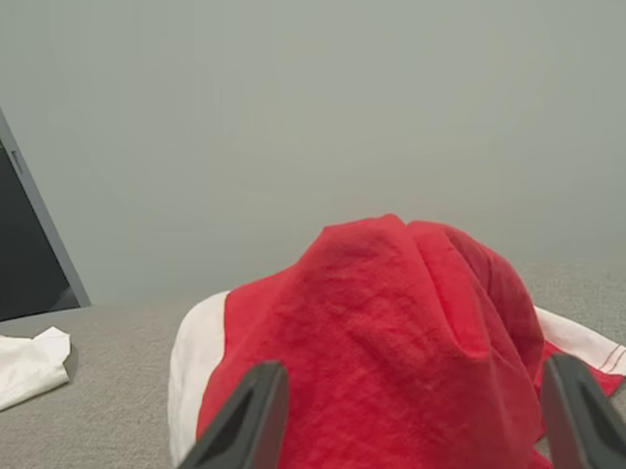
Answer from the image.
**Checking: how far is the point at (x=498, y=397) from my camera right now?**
About 17.2 cm.

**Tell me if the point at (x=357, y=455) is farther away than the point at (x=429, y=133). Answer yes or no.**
No.

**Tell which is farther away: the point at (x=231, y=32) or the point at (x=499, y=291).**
The point at (x=231, y=32).

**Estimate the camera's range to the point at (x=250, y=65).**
About 82.9 cm.

